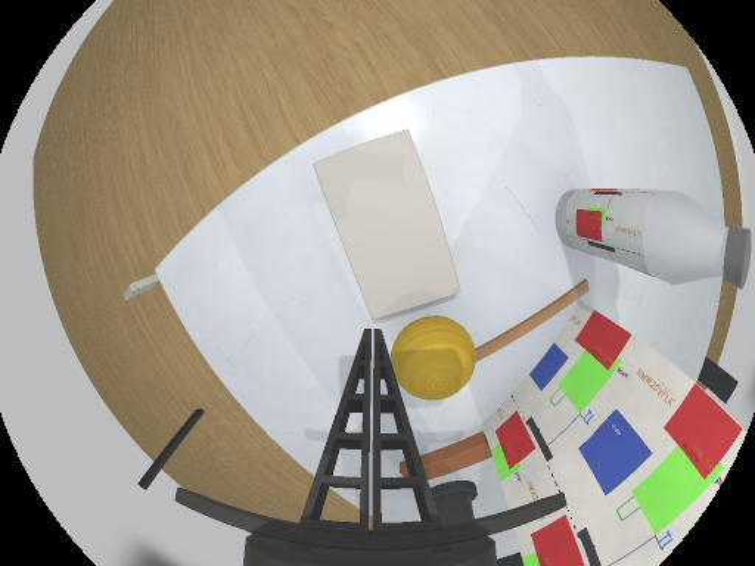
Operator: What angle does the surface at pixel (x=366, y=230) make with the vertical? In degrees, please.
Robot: 90 deg
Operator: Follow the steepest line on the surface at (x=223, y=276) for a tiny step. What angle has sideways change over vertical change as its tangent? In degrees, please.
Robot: 90 deg
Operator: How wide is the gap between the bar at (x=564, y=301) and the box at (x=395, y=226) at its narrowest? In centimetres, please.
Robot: 6.8 cm
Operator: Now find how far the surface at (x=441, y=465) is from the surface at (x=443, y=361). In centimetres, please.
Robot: 20.6 cm
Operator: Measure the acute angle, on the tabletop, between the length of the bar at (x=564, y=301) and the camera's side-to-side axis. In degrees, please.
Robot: 31 deg
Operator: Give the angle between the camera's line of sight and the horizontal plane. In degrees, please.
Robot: 73 deg
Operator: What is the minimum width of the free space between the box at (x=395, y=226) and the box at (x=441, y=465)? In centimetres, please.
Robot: 20.0 cm
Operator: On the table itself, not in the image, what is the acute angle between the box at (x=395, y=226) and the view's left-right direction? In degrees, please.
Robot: 70 deg
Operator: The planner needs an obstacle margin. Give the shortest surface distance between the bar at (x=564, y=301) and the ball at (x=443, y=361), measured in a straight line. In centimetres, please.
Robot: 2.0 cm
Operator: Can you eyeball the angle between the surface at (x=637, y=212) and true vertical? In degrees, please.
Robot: 0 deg
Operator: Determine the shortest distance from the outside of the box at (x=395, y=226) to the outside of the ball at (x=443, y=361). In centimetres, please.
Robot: 0.9 cm
